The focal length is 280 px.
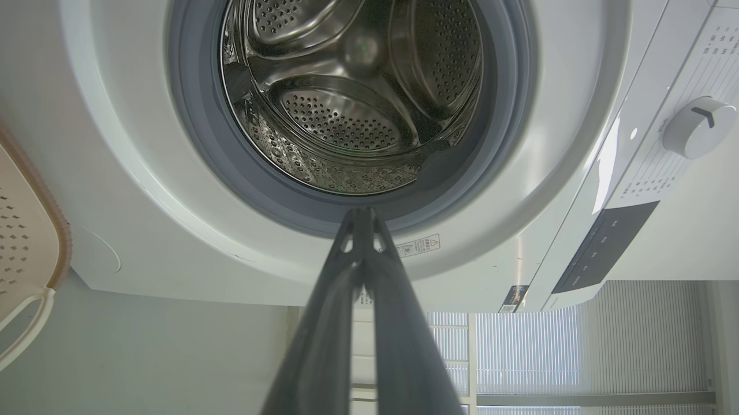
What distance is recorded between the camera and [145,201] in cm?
33.2

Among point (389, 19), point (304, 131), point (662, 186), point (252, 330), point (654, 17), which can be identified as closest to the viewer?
point (654, 17)

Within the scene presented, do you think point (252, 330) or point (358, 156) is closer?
point (358, 156)

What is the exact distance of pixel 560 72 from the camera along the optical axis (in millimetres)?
250

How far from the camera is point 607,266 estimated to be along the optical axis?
1.245 feet

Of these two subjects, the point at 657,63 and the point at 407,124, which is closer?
the point at 657,63

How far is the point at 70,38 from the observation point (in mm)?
234

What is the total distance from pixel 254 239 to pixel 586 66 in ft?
1.36

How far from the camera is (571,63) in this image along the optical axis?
244 mm

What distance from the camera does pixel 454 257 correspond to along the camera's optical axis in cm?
37.3

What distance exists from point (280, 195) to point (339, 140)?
1.303ft

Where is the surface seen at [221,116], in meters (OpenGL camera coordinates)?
(-0.172, 0.099, -0.336)

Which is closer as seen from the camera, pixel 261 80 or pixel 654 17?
pixel 654 17

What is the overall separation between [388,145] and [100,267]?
611mm

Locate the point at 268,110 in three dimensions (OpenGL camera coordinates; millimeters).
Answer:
(-229, 207, -663)

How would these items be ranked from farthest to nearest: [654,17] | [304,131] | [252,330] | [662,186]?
1. [252,330]
2. [304,131]
3. [662,186]
4. [654,17]

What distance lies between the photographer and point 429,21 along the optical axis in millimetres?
545

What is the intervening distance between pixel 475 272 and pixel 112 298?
670 millimetres

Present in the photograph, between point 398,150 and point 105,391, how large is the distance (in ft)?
2.64

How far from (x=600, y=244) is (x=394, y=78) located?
19.01 inches

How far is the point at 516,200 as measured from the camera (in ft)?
1.07

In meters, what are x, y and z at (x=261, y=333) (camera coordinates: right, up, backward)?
(-0.461, -0.592, -1.239)

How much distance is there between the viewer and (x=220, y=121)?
329 mm
